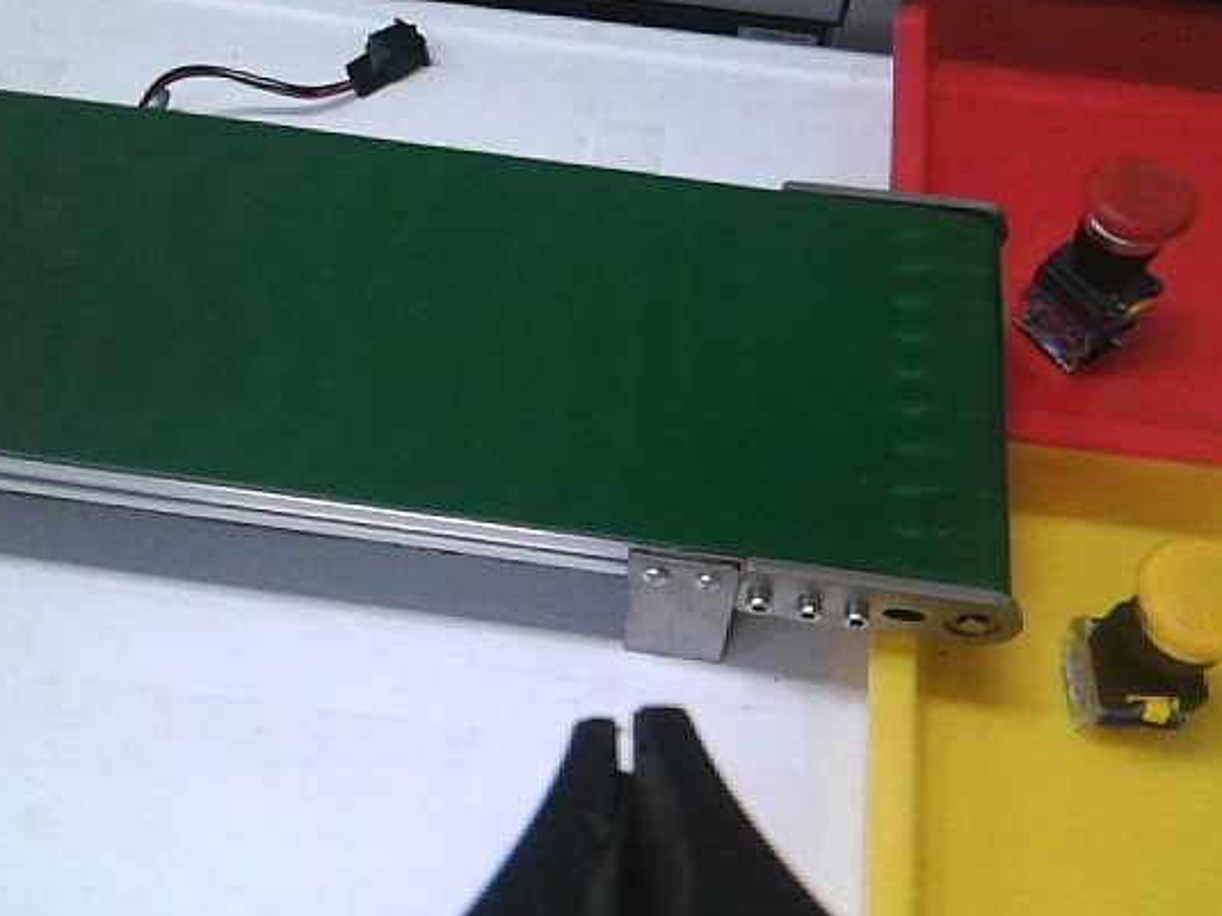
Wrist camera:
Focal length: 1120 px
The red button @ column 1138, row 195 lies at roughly 15in from the camera.
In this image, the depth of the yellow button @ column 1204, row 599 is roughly 12in.
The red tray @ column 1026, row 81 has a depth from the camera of 21in.
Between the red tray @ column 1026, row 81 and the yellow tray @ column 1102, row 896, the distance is 15in.
